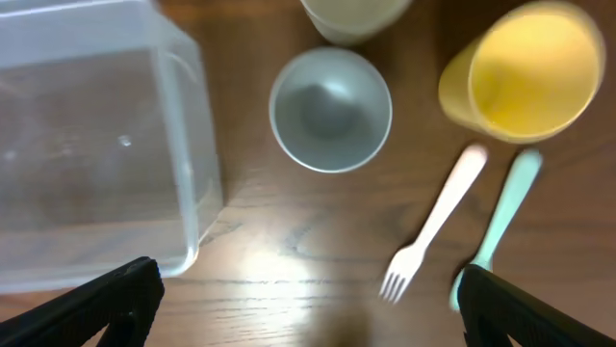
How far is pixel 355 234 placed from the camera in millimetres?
293

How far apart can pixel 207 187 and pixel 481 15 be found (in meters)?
0.274

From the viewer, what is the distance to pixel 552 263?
0.935 ft

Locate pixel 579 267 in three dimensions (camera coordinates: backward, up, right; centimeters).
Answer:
(-28.4, -8.7, 25.2)

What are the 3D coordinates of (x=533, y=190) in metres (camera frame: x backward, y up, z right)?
(-0.275, -0.016, 0.203)

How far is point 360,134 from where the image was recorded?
0.830ft

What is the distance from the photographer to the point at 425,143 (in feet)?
0.900

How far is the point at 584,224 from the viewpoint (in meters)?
0.277

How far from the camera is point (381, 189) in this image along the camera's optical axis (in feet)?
0.933

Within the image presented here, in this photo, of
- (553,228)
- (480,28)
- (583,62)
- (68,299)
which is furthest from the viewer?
(553,228)

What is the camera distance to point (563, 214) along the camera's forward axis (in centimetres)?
27.7

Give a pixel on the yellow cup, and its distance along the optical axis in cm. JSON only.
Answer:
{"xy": [521, 71], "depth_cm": 23.2}

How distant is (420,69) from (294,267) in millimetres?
213

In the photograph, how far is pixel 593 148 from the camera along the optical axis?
0.265 metres

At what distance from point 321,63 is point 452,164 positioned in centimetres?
15.1

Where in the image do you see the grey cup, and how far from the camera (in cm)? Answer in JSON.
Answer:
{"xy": [330, 109], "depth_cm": 27.4}

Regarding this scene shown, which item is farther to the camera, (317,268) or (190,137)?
(317,268)

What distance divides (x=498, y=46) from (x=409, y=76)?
0.217ft
